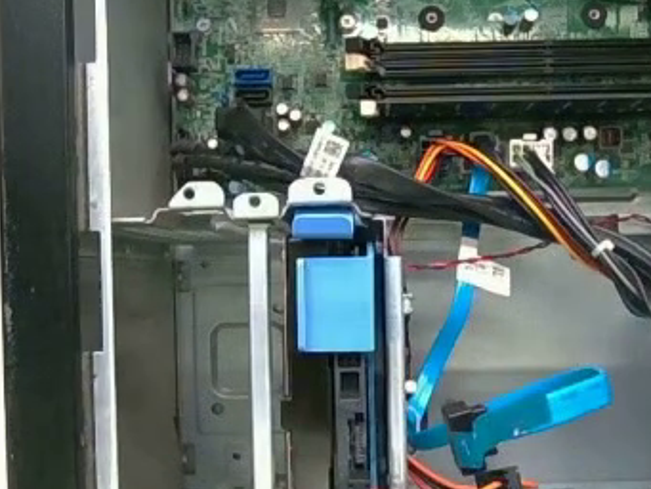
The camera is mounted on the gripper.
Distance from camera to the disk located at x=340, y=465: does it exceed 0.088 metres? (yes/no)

Yes.

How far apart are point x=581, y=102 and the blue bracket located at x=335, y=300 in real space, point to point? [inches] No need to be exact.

7 inches.

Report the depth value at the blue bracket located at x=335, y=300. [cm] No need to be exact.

21 centimetres.

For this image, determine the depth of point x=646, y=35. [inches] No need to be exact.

14 inches.

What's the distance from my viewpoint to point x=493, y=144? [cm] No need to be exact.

34 centimetres.

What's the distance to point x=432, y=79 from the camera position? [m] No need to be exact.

0.34 metres.

